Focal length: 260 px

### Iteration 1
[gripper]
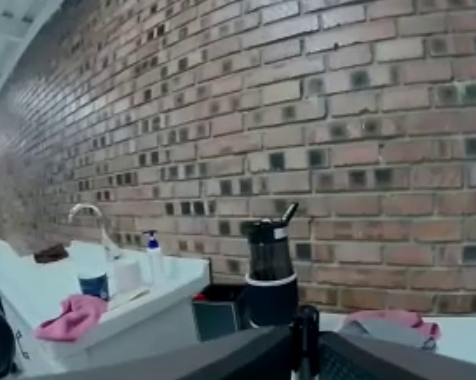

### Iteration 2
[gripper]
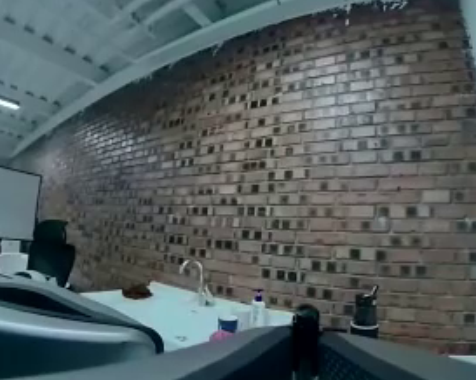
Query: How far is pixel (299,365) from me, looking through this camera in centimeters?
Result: 10.0
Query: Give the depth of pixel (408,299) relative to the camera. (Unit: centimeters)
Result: 82.7
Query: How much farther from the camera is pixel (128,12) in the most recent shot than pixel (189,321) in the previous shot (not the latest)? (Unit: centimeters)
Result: 101.1
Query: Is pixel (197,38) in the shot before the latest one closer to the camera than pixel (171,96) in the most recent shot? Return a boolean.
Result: True
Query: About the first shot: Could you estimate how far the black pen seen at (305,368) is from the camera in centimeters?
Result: 9.9
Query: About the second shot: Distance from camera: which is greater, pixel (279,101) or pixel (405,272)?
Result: pixel (279,101)
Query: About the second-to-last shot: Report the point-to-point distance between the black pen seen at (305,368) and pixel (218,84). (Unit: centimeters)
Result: 80.8
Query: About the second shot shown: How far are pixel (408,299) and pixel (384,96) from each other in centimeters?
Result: 90.4
